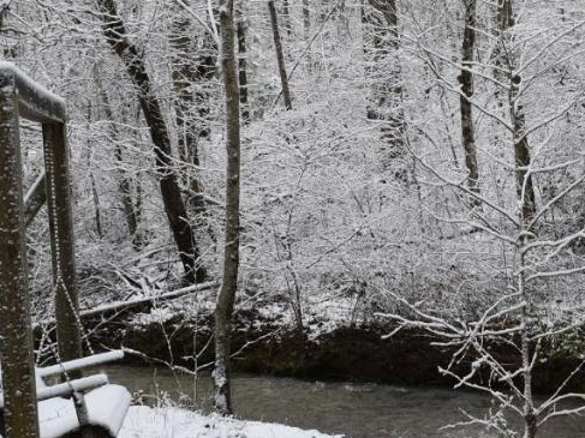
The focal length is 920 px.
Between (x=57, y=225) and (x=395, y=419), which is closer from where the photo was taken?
(x=57, y=225)

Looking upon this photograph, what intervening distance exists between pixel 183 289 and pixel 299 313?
2.05 meters

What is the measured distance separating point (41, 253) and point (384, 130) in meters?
6.23

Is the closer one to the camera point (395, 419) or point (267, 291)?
point (395, 419)

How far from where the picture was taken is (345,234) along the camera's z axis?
15961mm

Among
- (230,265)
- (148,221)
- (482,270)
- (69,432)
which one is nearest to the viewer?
(69,432)

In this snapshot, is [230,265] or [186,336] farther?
[186,336]

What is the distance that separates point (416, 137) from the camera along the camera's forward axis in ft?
53.8

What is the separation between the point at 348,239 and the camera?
15.9m

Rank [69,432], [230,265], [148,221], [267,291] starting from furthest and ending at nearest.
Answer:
[148,221] → [267,291] → [230,265] → [69,432]

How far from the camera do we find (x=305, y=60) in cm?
1935

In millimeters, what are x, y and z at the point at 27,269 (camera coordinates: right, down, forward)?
(-1531, 297, 5661)

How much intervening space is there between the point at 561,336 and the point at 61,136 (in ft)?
26.6

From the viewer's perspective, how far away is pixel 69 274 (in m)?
7.45

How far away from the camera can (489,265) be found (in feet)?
45.2

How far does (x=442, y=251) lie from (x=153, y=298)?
4954mm

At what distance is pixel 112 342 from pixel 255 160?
15.0 feet

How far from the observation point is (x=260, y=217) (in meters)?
17.0

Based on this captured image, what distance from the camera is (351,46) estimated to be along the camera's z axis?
1869cm

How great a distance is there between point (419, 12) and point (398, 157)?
5868mm

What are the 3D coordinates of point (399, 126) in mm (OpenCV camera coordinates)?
(1861, -1597, 15794)

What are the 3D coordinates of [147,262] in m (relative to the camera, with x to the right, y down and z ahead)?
(-3.12, 0.95, 20.84)

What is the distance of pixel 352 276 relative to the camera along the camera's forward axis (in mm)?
15960
